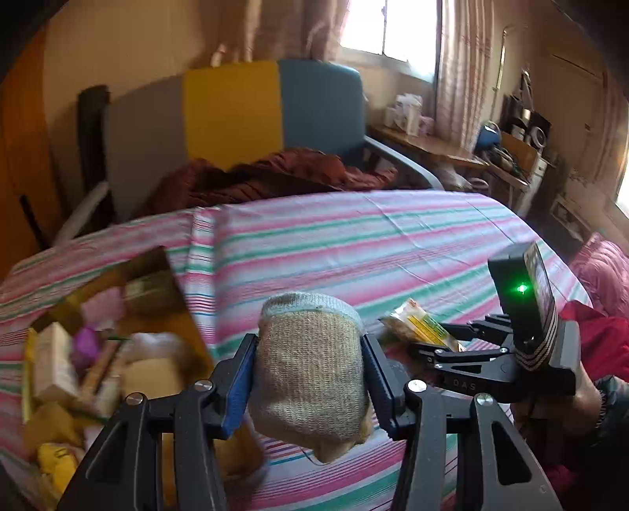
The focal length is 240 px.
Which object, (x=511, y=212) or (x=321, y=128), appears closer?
(x=511, y=212)

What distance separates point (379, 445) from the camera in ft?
0.545

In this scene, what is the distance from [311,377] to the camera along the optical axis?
87 millimetres

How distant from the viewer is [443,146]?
40.08 inches

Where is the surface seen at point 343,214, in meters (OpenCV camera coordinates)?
(0.064, -0.112, 0.437)

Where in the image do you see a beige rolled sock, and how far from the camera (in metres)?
[311,370], 0.089 metres

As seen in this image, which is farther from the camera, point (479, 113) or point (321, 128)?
point (479, 113)

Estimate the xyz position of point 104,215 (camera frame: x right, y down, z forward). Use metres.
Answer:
(-0.873, -0.252, 0.737)

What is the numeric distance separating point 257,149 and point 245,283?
734mm

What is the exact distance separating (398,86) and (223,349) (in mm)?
1567

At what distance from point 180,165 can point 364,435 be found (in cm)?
98.4

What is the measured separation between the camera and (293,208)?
43.8 centimetres

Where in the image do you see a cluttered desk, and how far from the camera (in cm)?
[433,146], 95.8 cm

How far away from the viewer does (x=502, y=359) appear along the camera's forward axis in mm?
136

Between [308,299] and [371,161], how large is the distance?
4.548 ft

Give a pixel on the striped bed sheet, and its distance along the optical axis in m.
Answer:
(354,244), 0.373 m

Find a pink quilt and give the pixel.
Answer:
[602,271]

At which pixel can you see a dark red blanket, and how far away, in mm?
[275,177], 533 mm

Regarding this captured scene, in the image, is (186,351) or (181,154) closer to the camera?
(186,351)

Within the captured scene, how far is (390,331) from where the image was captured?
10.04 inches

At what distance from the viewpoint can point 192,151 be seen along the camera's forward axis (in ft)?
2.473

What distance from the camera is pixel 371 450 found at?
6.42 inches
